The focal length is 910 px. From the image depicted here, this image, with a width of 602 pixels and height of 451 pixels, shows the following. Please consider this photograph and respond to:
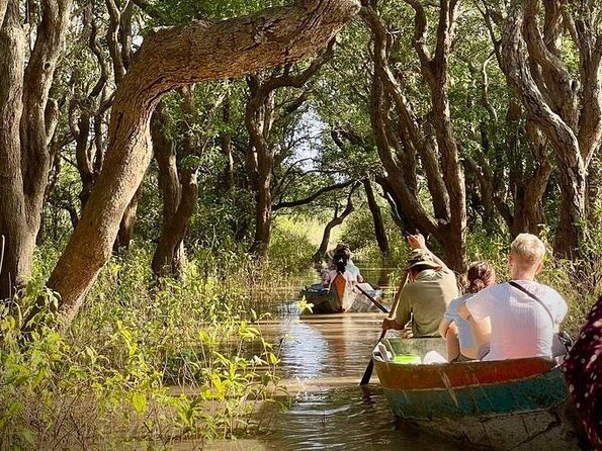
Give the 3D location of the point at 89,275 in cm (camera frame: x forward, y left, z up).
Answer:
(746, 174, -41)

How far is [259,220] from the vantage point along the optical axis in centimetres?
2477

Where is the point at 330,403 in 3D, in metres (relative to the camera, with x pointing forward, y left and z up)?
(9.78, -0.32, -1.93)

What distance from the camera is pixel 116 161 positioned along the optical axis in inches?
275

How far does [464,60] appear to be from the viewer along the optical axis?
23231mm

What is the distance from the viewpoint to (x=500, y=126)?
2351 centimetres

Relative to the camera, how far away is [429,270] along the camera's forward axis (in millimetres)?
10298

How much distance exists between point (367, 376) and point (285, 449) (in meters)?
3.24

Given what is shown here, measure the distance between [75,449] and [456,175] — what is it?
1095cm

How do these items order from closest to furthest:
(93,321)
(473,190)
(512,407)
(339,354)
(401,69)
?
(512,407) → (93,321) → (339,354) → (401,69) → (473,190)

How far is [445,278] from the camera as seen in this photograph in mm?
10212

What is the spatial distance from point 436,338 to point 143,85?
498cm

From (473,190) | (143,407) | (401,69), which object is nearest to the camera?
(143,407)

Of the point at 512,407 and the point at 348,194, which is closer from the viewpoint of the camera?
the point at 512,407

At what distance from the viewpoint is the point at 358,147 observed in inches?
1095

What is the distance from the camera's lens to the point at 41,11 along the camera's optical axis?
32.7 ft

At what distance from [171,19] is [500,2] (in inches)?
307

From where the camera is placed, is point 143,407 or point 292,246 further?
point 292,246

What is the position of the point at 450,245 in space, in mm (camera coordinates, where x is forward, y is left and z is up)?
(16301, -2695, -355)

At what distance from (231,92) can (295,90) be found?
28.4 feet

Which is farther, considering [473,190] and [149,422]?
[473,190]

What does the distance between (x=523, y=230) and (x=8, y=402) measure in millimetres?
14173

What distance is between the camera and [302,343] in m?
15.0
